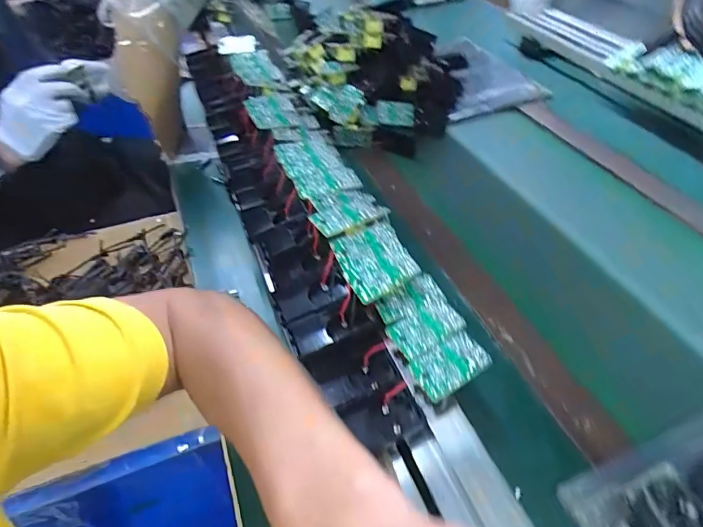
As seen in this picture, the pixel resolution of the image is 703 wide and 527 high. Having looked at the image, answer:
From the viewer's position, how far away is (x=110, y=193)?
939 millimetres

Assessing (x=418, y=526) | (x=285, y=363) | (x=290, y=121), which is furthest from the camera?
(x=290, y=121)

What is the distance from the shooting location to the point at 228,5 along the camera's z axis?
1.06 m

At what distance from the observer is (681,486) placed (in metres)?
0.32

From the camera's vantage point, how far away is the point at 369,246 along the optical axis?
43.0cm

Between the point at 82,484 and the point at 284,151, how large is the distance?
0.40m

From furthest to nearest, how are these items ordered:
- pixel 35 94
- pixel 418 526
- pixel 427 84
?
1. pixel 427 84
2. pixel 35 94
3. pixel 418 526

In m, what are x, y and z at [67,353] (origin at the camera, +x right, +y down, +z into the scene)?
(-0.161, 0.051, 0.267)

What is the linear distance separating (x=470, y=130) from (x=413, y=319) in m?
0.53

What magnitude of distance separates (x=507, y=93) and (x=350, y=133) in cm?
33.4

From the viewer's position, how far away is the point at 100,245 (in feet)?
2.08

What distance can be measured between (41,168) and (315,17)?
2.432 ft

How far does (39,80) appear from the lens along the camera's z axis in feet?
2.34

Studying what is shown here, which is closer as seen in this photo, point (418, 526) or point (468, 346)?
point (418, 526)

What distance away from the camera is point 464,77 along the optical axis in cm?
94.4

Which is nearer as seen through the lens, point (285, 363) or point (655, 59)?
point (285, 363)

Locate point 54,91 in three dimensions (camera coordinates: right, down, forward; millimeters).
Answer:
(-457, -266, 727)

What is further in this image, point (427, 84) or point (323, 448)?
point (427, 84)

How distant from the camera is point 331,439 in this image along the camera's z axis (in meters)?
0.24

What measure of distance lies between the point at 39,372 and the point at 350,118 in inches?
23.98

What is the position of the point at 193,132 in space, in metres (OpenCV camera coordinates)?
(-0.300, -0.249, 0.880)

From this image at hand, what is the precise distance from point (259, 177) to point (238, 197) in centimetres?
6.2

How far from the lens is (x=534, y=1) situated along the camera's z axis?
1519 millimetres
